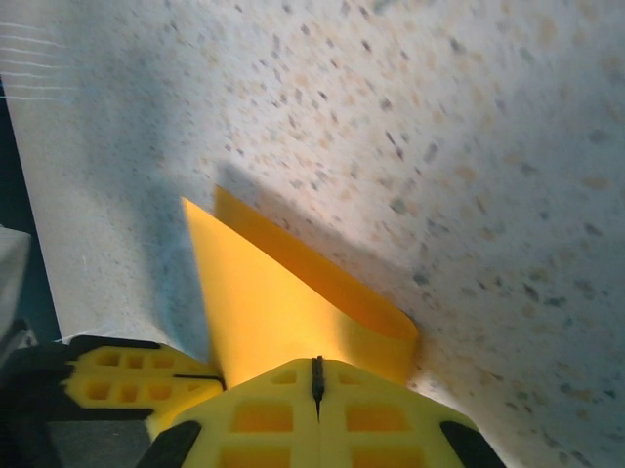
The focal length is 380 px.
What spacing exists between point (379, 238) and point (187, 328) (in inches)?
5.68

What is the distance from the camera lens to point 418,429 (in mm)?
60

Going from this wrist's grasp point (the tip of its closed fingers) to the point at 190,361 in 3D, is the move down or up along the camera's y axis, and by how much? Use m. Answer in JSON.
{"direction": "down", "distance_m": 0.025}

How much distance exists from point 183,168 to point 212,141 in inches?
1.21

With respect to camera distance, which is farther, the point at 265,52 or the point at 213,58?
the point at 213,58

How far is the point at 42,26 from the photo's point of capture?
31.1 centimetres

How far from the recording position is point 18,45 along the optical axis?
409 millimetres

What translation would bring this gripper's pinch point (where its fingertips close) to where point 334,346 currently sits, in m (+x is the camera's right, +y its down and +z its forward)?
(0.005, -0.003, 0.019)

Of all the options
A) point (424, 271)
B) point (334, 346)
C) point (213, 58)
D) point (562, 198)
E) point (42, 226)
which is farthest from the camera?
point (42, 226)

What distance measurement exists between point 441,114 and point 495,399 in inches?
2.37

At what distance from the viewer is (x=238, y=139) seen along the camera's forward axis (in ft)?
0.43

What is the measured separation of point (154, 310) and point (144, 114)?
0.12m

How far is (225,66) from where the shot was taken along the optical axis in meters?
0.13

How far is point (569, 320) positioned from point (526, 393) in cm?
1.8

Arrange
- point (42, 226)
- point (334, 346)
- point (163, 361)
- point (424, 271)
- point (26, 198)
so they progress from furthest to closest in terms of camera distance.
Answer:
1. point (26, 198)
2. point (42, 226)
3. point (163, 361)
4. point (334, 346)
5. point (424, 271)

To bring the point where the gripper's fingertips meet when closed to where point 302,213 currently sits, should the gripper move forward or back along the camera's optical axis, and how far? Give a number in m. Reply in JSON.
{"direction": "forward", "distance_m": 0.021}

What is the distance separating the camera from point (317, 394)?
2.81 inches

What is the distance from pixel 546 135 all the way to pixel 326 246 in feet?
0.20

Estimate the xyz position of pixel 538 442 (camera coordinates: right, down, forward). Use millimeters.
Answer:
(44, 40, 75)

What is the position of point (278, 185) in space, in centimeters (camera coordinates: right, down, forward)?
(-1.1, -1.6, 11.9)

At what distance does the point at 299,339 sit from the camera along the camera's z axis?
0.12m

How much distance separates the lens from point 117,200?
0.824 ft

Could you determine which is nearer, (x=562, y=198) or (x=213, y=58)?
(x=562, y=198)

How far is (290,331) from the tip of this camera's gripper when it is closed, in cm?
3.5

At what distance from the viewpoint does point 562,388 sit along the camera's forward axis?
6.9 cm

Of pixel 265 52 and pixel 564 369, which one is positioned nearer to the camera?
pixel 564 369

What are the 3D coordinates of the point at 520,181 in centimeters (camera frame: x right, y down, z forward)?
(3.7, -1.0, 6.8)
